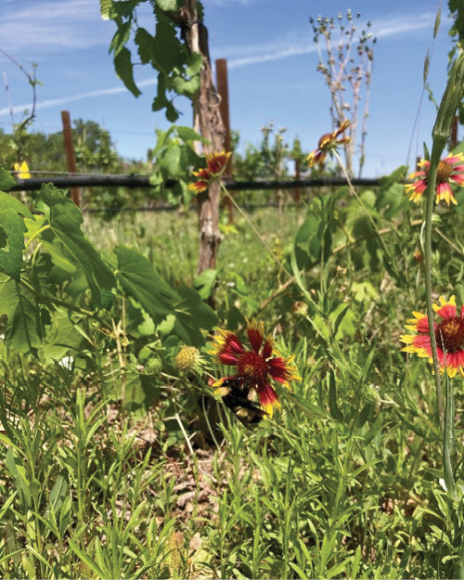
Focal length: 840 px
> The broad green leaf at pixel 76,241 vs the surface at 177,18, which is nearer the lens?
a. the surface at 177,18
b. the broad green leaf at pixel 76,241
b
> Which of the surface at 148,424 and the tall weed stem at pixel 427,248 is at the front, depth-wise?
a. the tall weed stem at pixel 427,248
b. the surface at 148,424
a
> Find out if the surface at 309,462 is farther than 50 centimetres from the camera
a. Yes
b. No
a
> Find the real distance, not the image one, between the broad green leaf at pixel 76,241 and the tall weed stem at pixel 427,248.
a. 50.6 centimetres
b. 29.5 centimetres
b
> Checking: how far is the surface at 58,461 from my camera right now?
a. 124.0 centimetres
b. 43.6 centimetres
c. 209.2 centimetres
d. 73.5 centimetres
d
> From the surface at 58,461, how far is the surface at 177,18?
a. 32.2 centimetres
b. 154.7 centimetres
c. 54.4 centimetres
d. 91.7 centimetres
c
